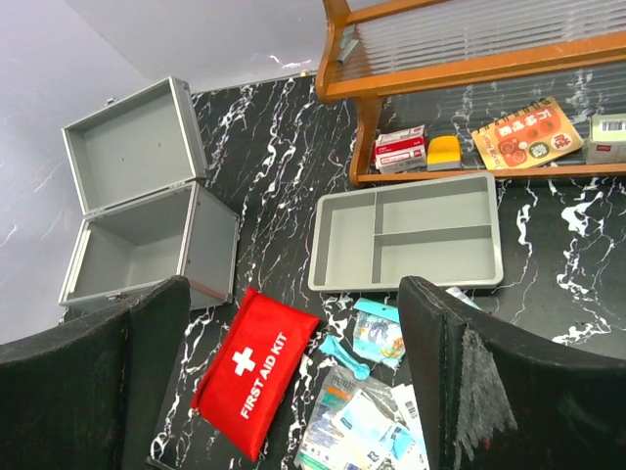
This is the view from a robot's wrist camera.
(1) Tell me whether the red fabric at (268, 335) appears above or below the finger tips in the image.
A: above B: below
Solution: B
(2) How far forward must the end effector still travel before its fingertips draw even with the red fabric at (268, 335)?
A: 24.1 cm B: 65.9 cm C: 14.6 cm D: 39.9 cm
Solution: C
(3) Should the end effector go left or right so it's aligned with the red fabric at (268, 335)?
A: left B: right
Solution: A
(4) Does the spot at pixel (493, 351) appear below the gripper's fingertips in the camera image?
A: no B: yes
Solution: B
